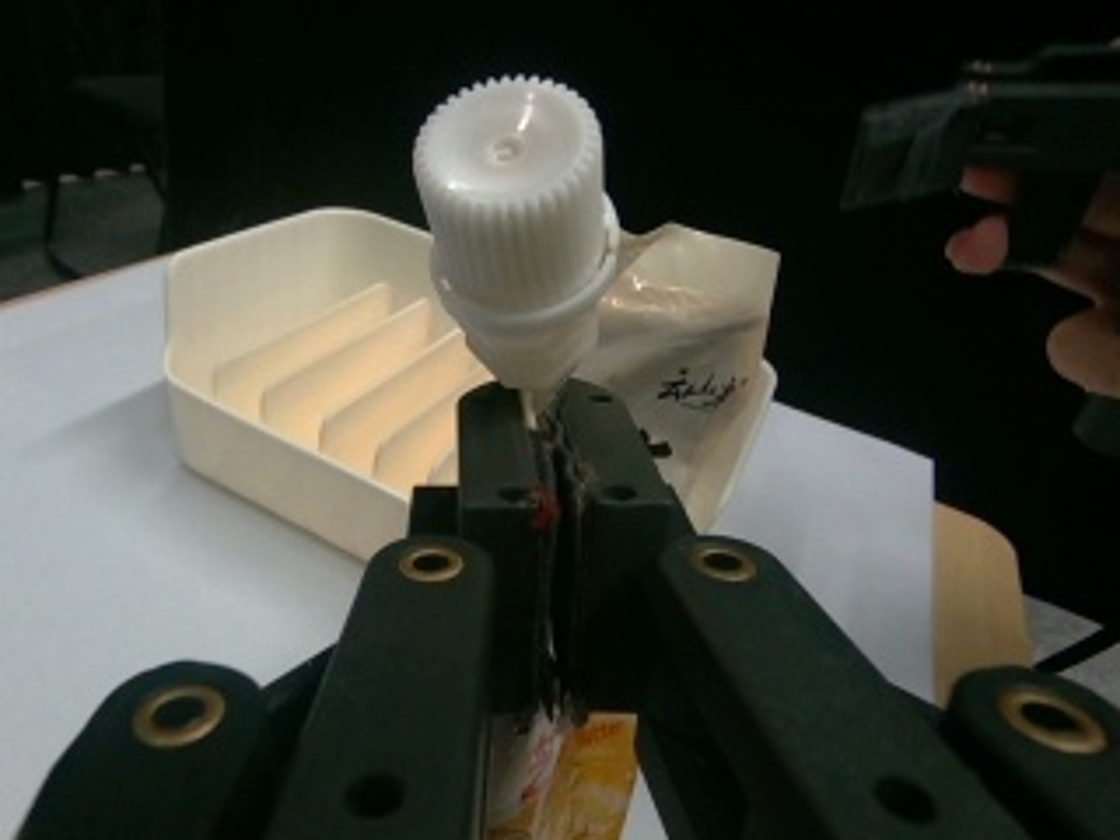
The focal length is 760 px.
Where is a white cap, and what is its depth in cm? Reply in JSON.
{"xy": [519, 218], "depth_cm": 7.7}
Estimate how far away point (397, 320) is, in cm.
36.1
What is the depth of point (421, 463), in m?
0.286
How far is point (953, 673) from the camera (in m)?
0.328
